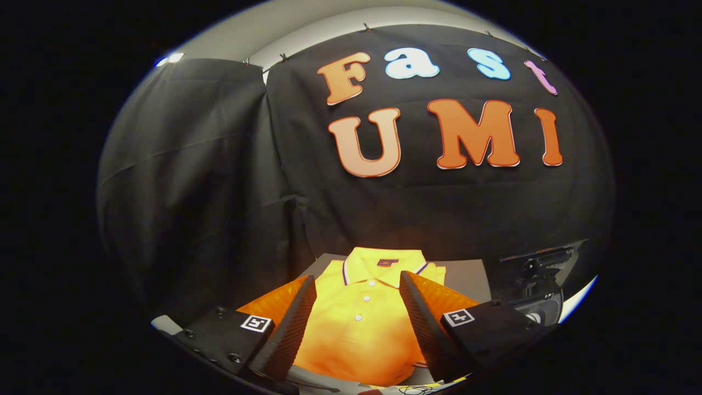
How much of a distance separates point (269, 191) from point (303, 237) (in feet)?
1.164

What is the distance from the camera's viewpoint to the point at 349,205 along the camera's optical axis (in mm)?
919

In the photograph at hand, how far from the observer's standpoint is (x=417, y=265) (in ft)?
1.085

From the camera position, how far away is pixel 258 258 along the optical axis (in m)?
0.712

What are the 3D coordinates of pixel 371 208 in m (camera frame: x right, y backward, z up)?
(0.079, -0.870, -0.021)

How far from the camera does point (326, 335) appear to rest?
20.1 cm

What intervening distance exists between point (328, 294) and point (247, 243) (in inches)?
22.06

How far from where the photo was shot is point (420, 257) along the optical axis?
1.159ft

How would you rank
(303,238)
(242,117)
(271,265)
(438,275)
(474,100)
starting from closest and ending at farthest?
1. (438,275)
2. (474,100)
3. (242,117)
4. (271,265)
5. (303,238)

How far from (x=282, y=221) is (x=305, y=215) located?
0.500 ft

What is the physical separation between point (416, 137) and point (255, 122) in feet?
2.401

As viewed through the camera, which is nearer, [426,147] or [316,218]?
[426,147]

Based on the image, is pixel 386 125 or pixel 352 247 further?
pixel 352 247

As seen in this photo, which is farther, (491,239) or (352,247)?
(352,247)

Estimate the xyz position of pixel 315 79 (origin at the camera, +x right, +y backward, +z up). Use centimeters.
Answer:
(-21.1, -70.3, 75.3)

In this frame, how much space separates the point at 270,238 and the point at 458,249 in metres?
0.906

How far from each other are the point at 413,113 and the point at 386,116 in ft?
0.379

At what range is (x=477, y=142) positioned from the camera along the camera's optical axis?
549 millimetres

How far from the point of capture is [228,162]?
0.581 meters

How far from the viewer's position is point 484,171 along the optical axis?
579 millimetres

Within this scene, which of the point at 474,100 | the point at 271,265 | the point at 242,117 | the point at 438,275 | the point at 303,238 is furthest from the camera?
the point at 303,238

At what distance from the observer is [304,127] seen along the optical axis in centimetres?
80.7

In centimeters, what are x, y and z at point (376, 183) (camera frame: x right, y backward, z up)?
(9.6, -80.7, 11.2)
